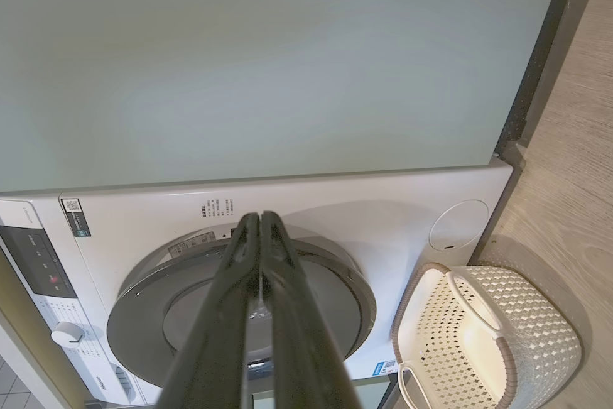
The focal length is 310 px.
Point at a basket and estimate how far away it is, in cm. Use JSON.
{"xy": [461, 342], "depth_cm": 61.7}
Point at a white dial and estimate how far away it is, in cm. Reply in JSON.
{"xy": [67, 334], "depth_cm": 54.1}
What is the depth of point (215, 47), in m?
0.335
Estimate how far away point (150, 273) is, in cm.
42.7
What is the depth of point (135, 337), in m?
0.528
